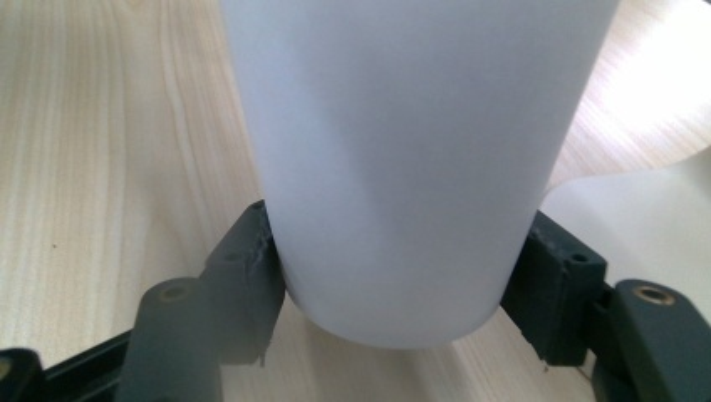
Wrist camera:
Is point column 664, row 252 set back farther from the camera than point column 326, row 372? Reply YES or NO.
YES
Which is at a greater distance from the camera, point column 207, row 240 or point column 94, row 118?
Comparing point column 207, row 240 with point column 94, row 118, the object at greater depth is point column 94, row 118.
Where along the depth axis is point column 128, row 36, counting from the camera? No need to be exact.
Point column 128, row 36 lies at roughly 8 inches from the camera.
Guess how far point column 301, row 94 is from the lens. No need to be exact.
In this image, the depth of point column 301, row 94 is roughly 2 inches.
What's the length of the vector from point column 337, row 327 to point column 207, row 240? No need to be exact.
From point column 337, row 327 to point column 207, row 240 it is 3 inches.
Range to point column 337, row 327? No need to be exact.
Point column 337, row 327 is at a depth of 3 inches.
